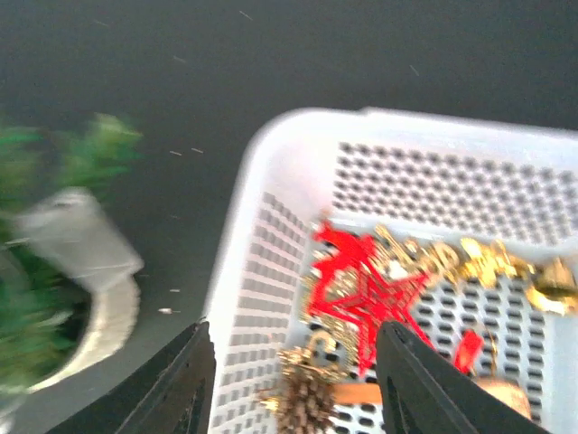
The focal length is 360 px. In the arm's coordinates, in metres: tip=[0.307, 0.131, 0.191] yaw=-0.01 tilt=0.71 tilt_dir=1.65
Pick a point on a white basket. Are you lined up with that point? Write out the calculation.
White basket: pixel (452, 181)
Going straight down, the gripper lands at: (312, 321)
Offset right in the picture ≈ 0.091 m
Offset up in the picture ≈ 0.087 m
Picture right, in the arm's axes = (cos(yaw), sin(yaw)) = (cos(-0.01), sin(-0.01)) = (1.000, -0.010)
Picture up, in the arm's axes = (-sin(yaw), cos(yaw)) = (0.010, 1.000)
Move = offset right × picture right + offset up × picture up = 0.091 × (1.000, -0.010) + 0.087 × (0.010, 1.000) = (0.092, 0.086) m
Target = tip + move = (0.307, 0.131) + (0.092, 0.086) = (0.399, 0.217) m
Distance to move = √(0.092² + 0.086²) = 0.126 m
Lined up (within 0.02 m)? 0.126 ≥ 0.02, so no
